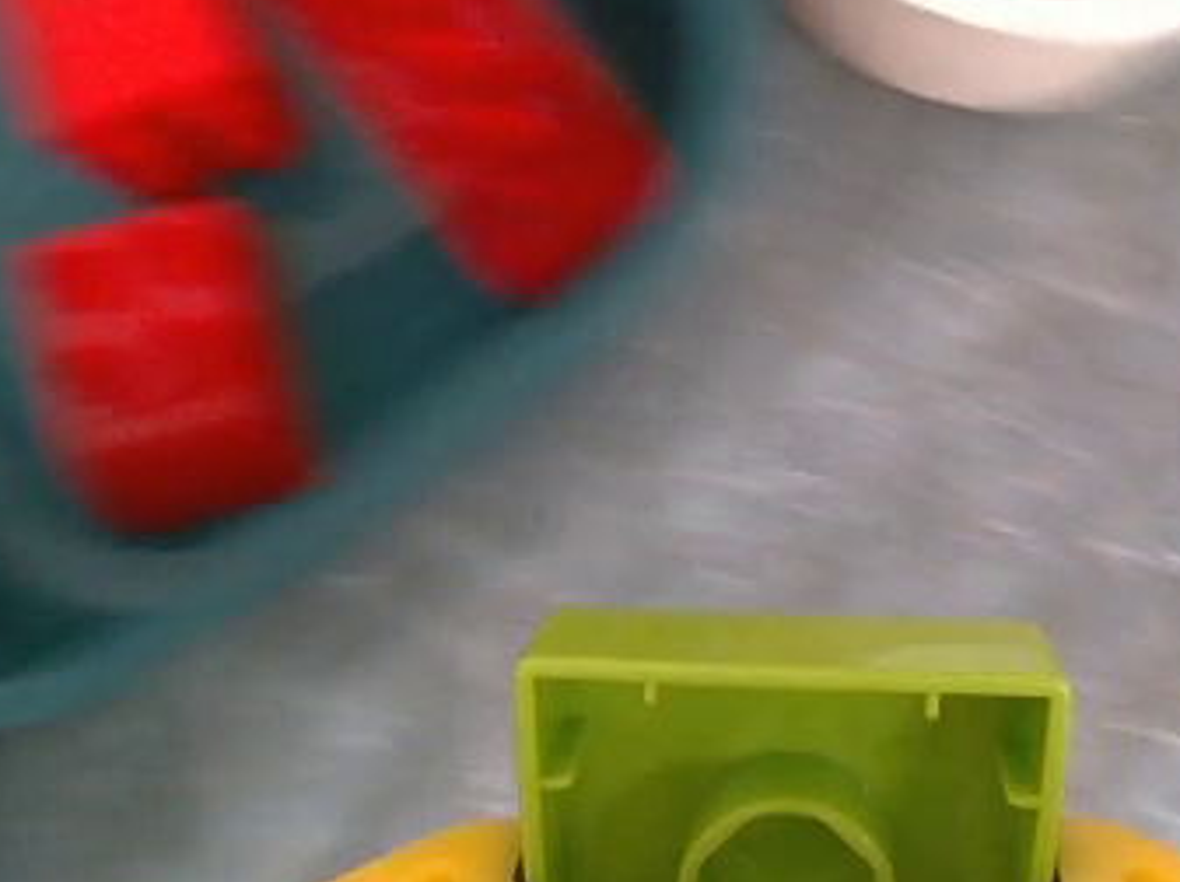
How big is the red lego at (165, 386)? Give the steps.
Actual span: about 4.9 cm
Edges: (122, 222), (201, 520)
Span in pixels = sqrt((201 - 122)^2 + (520 - 222)^2) = 308 px
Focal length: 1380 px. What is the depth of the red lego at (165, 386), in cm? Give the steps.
Distance = focal length * actual span / span in pixels = 1380 * 4.9 / 308 = 22.0 cm
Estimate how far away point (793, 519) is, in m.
0.234
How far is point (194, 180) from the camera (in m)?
0.229
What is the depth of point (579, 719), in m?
0.081
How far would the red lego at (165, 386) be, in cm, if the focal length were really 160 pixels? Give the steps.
Distance = focal length * actual span / span in pixels = 160 * 4.9 / 308 = 2.5 cm
